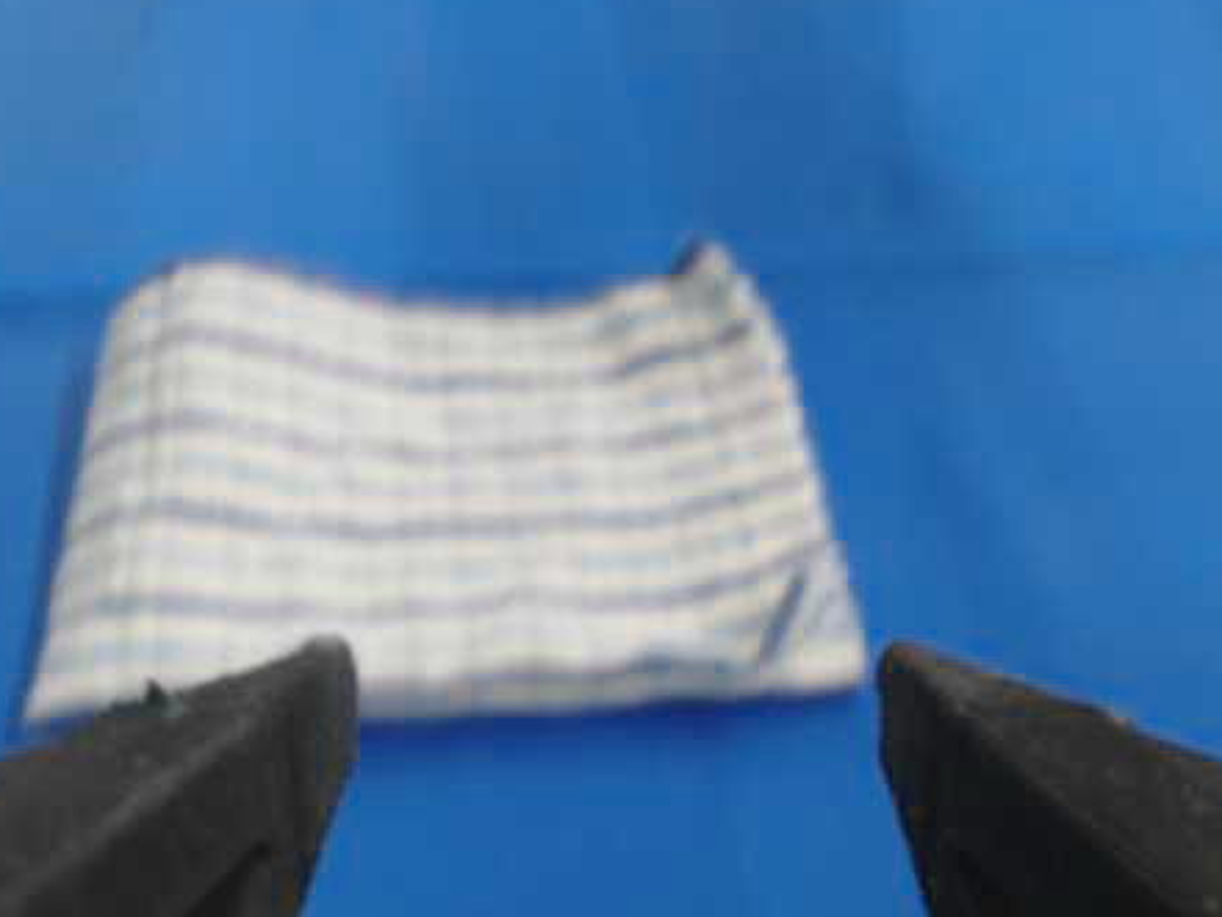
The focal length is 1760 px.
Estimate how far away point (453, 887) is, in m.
0.353
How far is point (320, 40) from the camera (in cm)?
55.7
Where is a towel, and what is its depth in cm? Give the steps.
Pixel: (536, 505)
Edges: (74, 496), (817, 472)
Span in the image = √((817 − 74)² + (496 − 472)²) = 743 px
True span ≈ 17.8 cm
Depth = focal length × true span ÷ span in the image = 1760 × 17.8 ÷ 743 = 42.2 cm
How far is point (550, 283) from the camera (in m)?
0.475
